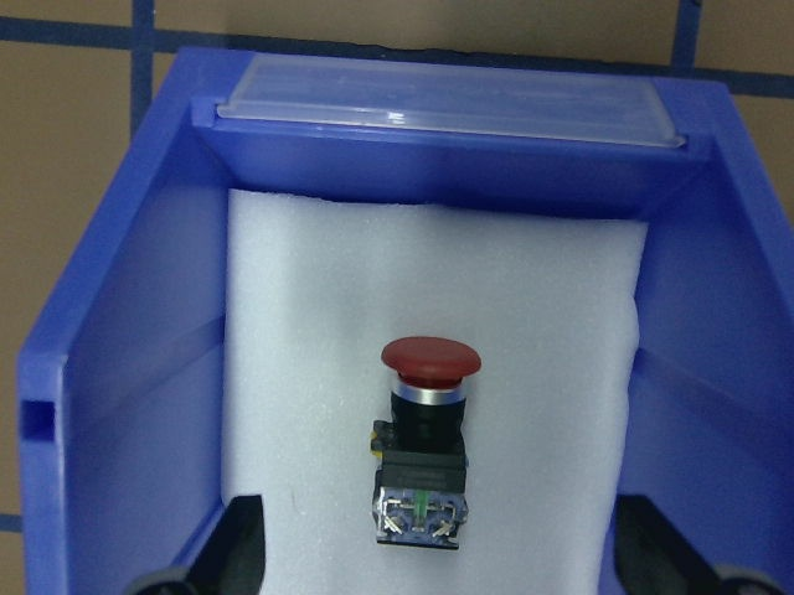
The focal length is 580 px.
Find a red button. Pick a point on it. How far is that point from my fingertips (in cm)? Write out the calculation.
Where the fingertips would meet: at (444, 506), depth: about 16.0 cm
Red button: at (428, 362), depth: about 21.2 cm
Ahead = object depth - fingertip depth = 21.2 - 16.0 = 5.2 cm
Right of the fingertips: about -0.2 cm
Down from the fingertips: about -3.4 cm
Distance = sqrt(ahead^2 + right^2 + down^2) = sqrt(5.2^2 + (-0.2)^2 + (-3.4)^2) = 6.2 cm
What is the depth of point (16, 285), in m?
0.268
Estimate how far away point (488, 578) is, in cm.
26.3
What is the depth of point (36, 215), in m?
0.262
